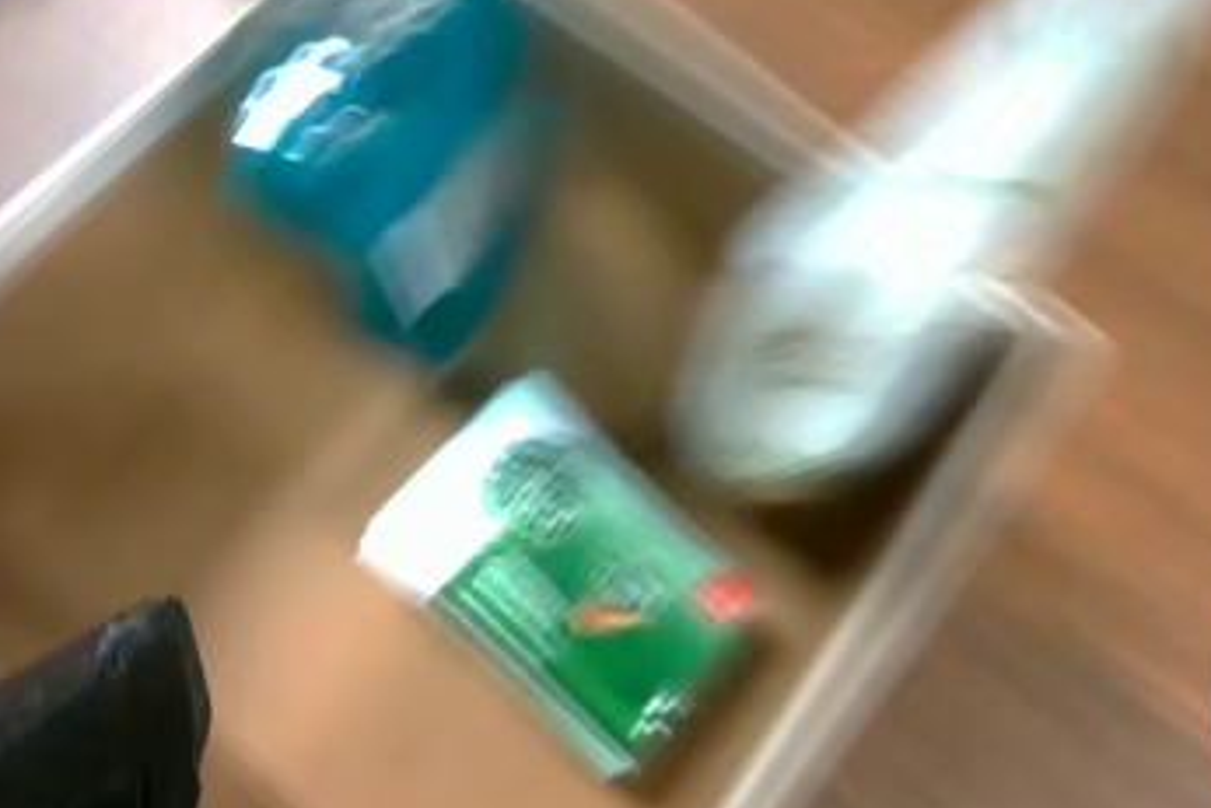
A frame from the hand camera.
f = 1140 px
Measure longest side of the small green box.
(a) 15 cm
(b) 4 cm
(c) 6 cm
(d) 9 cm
d

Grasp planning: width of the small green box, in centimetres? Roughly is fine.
6 cm

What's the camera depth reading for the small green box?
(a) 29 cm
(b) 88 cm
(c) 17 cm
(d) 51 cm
a

